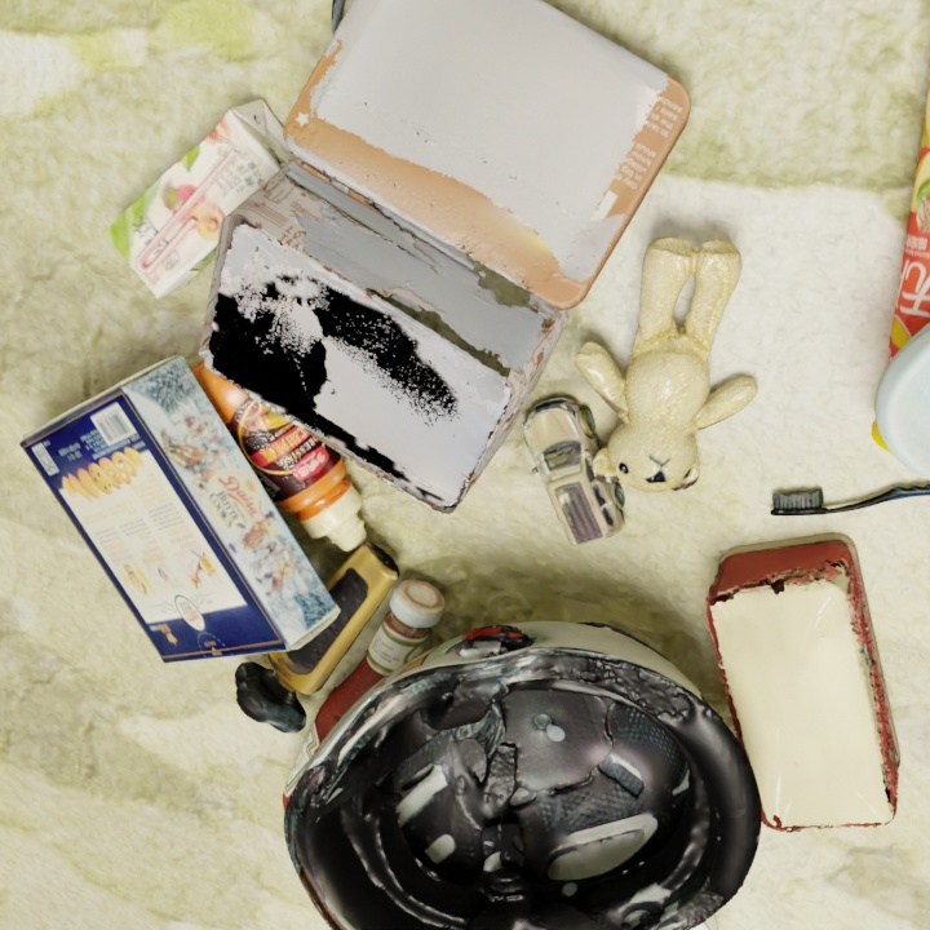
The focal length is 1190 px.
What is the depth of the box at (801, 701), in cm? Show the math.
Edges: (771, 543), (833, 827)
Real size ≈ 17.2 cm
Apparent size = √((833 - 771)² + (827 - 543)²) = 291 px
Depth = focal length · real size / apparent size = 1190 · 17.2 / 291 = 70.3 cm
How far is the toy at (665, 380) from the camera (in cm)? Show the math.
Edges: (665, 237), (665, 491)
Real size ≈ 14.0 cm
Apparent size = 491 - 237 = 254 px
Depth = focal length · real size / apparent size = 1190 · 14.0 / 254 = 65.6 cm
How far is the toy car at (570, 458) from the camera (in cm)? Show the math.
Edges: (544, 397), (604, 538)
Real size ≈ 9.1 cm
Apparent size = √((604 - 544)² + (538 - 397)²) = 153 px
Depth = focal length · real size / apparent size = 1190 · 9.1 / 153 = 70.8 cm
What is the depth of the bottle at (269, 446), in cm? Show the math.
Edges: (193, 369), (366, 535)
Real size ≈ 14.9 cm
Apparent size = √((366 - 193)² + (535 - 369)²) = 240 px
Depth = focal length · real size / apparent size = 1190 · 14.9 / 240 = 73.9 cm
